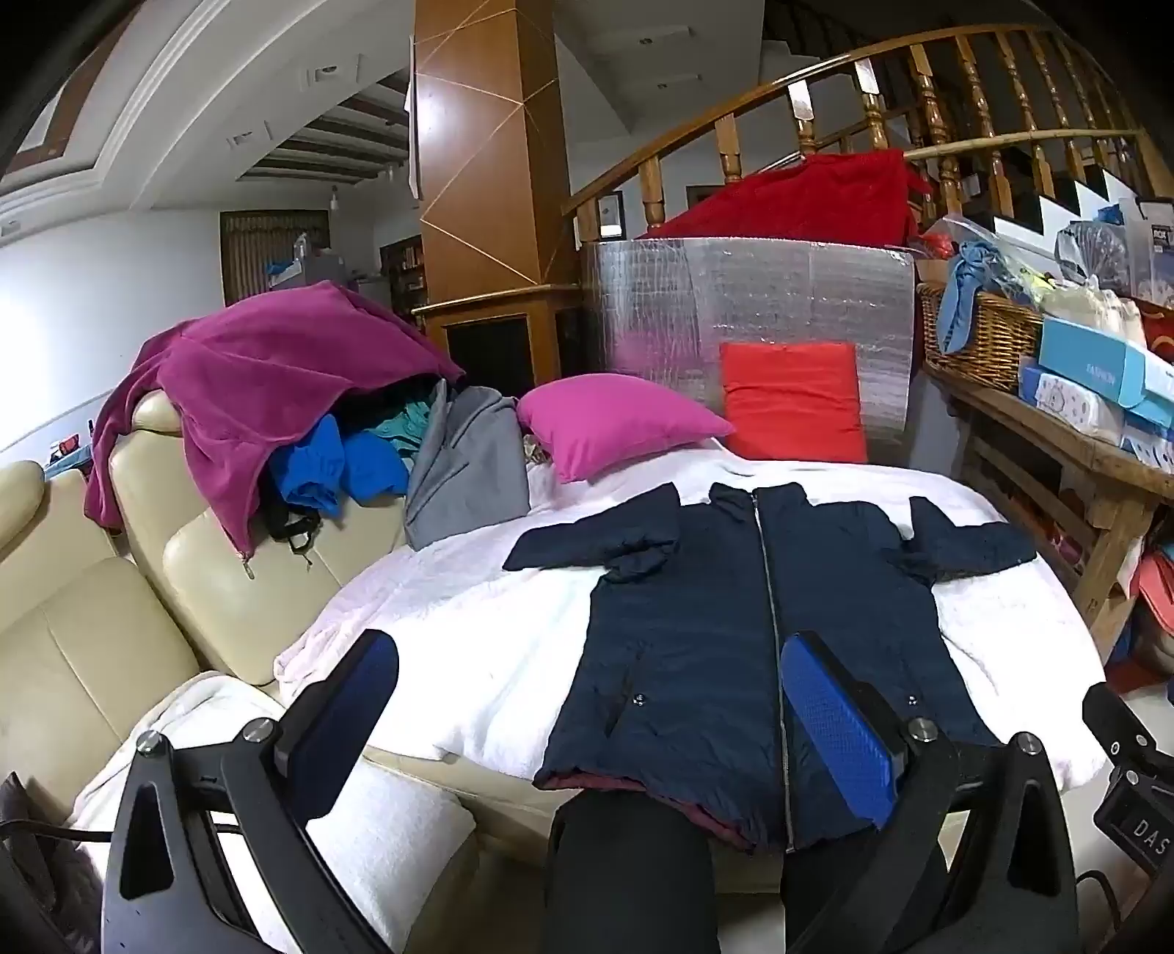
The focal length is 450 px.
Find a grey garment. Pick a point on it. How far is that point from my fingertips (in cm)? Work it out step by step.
Where the fingertips would meet: pixel (586, 621), depth ≈ 13.1 cm
Grey garment: pixel (467, 481), depth ≈ 88.8 cm
Forward = object depth − fingertip depth = 88.8 − 13.1 = 75.7 cm
Right of the fingertips ≈ -24.2 cm
Down from the fingertips ≈ -8.0 cm
Distance = √(forward² + right² + down²) = √(75.7² + (-24.2)² + (-8.0)²) = 79.9 cm
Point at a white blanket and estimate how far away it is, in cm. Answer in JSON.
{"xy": [491, 643], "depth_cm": 54.9}
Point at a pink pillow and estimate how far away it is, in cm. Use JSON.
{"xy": [593, 422], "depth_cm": 85.1}
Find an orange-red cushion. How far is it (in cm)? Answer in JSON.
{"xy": [792, 398], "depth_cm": 109.6}
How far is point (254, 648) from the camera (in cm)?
52.5
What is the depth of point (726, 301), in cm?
116.8
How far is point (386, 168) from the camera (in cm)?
366.2
